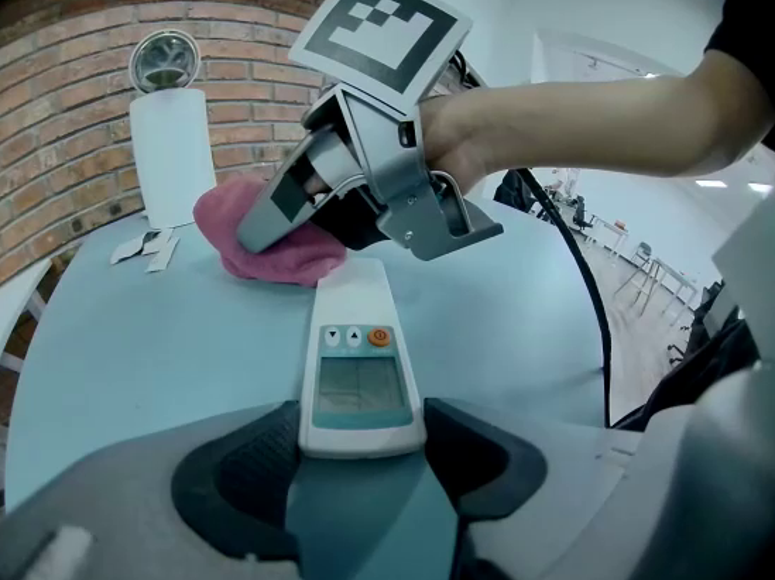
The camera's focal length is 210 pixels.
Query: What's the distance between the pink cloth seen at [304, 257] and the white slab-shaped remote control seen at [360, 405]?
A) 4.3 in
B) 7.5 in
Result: A)
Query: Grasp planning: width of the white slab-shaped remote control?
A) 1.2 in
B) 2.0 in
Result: B)
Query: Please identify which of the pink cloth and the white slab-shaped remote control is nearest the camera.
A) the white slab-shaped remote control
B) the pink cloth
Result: A)
